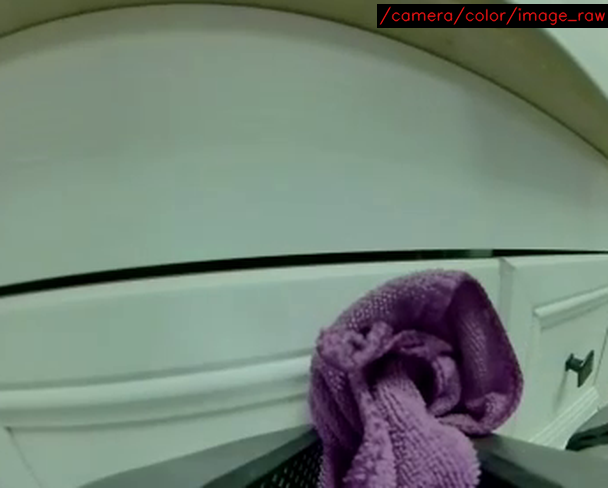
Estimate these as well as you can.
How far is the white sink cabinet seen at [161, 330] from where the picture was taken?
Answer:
8.3 centimeters
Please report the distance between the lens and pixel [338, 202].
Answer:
9.5 centimeters
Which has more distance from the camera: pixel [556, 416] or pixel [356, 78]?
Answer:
pixel [556, 416]
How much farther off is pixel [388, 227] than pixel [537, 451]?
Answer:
5.6 centimeters
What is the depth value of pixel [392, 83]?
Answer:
9.9 centimeters
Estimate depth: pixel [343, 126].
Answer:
9.5 centimeters
